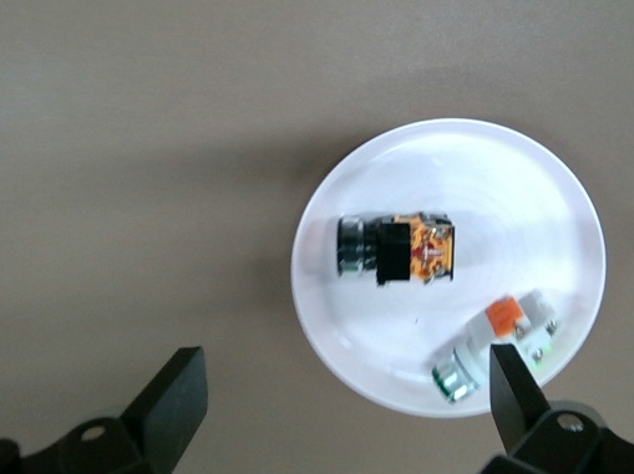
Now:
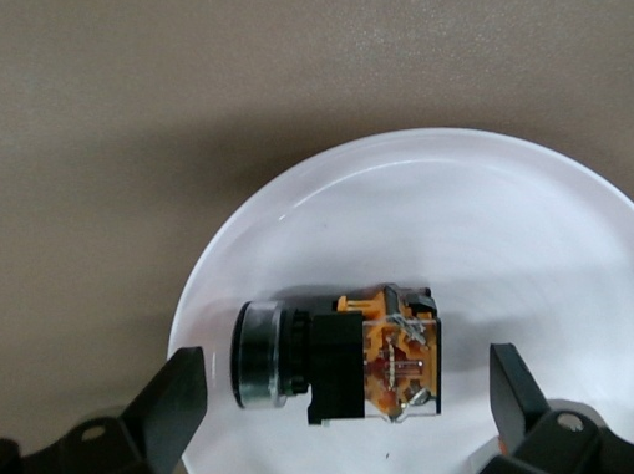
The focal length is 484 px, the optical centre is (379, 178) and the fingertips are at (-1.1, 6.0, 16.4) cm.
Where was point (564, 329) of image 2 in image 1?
[526, 242]
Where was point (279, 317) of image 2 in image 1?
[362, 225]
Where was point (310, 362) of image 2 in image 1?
[380, 248]
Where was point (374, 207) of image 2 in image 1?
[415, 164]
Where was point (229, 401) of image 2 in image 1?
[333, 272]
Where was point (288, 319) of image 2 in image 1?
[366, 226]
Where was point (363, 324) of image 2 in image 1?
[410, 228]
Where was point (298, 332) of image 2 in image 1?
[373, 233]
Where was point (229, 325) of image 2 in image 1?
[327, 234]
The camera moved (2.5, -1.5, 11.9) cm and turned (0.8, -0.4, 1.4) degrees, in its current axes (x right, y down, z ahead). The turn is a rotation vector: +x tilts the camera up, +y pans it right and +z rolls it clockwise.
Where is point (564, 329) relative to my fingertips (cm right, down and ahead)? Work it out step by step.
Same point in image 1: (526, 242)
Lens distortion: small
Corrected for the turn = (526, 242) rotated by (-0.8, 0.4, -1.4) degrees = (532, 245)
Disparity in y = 245 - 329 = -84 px
Pixels from centre = 245 - 178 = 67 px
Depth = (focal length × move down - pixels from centre × move ahead) / disparity = (484 × (-1.5) - 67 × 11.9) / (-84) = (-726 - 797.3) / (-84) = -1523.3 / (-84) = 18.1 cm
Right of the camera = (x - centre x) × depth / focal length = (564 - 379) × 18.1 / 484 = 6.9 cm
Down from the camera = (y - centre y) × depth / focal length = (329 - 178) × 18.1 / 484 = 5.6 cm
From the fingertips = (right, down, depth) - fingertips = (6.9, 5.6, 18.1) - (-1.1, 6.0, 16.4) = (8.0, -0.4, 1.7) cm
Between the fingers? no
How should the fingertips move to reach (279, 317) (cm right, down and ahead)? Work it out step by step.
Same point in image 1: (362, 225)
Lens distortion: small
Corrected for the turn = (362, 225) rotated by (-0.8, 0.4, -1.4) degrees = (367, 232)
Disparity in x = 367 - 279 = 88 px
Pixels from centre = 367 - 379 = -12 px
Depth = (focal length × move right - pixels from centre × move ahead) / disparity = (484 × 2.5 - (-12) × 11.9) / 88 = (1210 - (-142.8)) / 88 = 1352.8 / 88 = 15.4 cm
Right of the camera = (x - centre x) × depth / focal length = (279 - 379) × 15.4 / 484 = -3.2 cm
Down from the camera = (y - centre y) × depth / focal length = (317 - 178) × 15.4 / 484 = 4.4 cm
From the fingertips = (right, down, depth) - fingertips = (-3.2, 4.4, 15.4) - (-1.1, 6.0, 16.4) = (-2.1, -1.6, -1.0) cm
Between the fingers? maybe
